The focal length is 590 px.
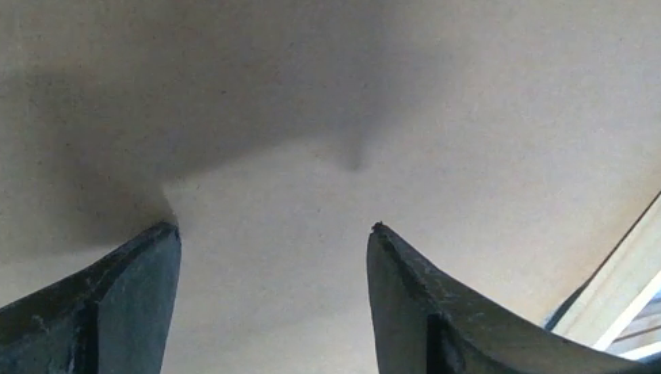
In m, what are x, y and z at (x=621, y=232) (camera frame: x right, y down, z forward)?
(0.130, 0.020, 0.270)

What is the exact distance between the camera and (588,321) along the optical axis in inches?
11.52

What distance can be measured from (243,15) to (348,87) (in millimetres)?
35

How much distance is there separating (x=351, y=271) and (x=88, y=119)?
4.11 inches

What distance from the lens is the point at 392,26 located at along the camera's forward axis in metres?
0.136

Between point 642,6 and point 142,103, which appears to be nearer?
point 142,103

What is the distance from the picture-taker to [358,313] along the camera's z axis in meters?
0.217

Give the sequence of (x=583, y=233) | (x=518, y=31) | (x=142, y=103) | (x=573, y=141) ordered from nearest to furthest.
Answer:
(x=142, y=103) < (x=518, y=31) < (x=573, y=141) < (x=583, y=233)

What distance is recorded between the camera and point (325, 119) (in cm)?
14.7

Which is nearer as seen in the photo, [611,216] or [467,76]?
[467,76]

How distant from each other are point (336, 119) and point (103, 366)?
0.082 m

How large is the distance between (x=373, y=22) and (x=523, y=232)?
130 millimetres

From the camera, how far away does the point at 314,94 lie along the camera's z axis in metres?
0.140

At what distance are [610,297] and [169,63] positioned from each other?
0.799 feet

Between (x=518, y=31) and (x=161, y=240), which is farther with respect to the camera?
(x=518, y=31)

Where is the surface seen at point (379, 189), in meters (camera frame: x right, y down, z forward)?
(0.014, 0.000, 0.175)

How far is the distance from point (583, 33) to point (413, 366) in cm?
11.8

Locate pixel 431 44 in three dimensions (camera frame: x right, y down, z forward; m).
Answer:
(0.025, -0.035, 0.145)

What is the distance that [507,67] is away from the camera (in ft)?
0.536

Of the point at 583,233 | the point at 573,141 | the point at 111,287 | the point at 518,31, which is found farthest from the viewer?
the point at 583,233

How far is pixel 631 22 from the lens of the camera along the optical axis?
174mm

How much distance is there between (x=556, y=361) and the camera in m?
0.068

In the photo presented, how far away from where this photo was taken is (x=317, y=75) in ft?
0.448
